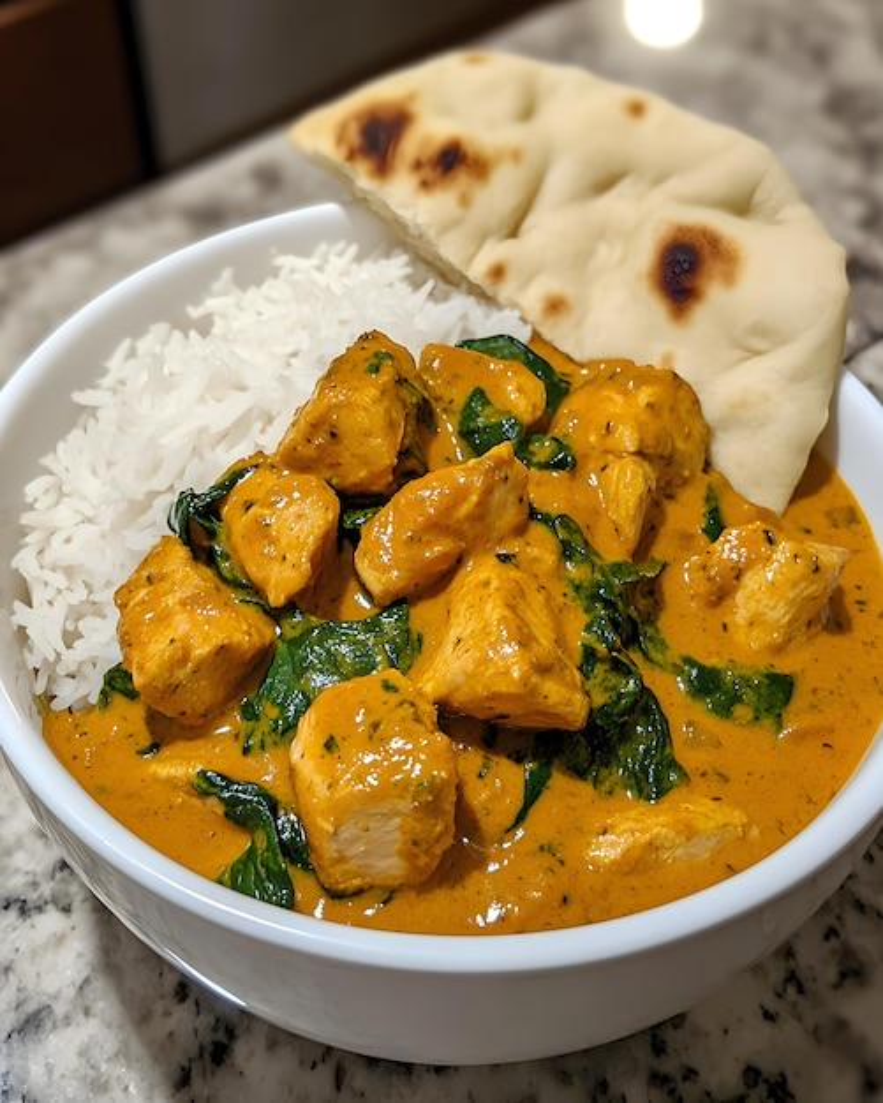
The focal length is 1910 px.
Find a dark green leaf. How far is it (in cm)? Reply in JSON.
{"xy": [323, 668], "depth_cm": 40.8}
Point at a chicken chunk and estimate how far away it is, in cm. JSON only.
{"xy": [374, 784], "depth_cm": 36.7}
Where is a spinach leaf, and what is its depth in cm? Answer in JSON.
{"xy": [614, 673], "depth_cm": 40.0}
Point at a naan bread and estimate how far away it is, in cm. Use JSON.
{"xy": [614, 233], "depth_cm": 48.2}
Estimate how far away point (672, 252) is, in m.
0.469
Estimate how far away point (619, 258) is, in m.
0.480
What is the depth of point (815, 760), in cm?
40.6
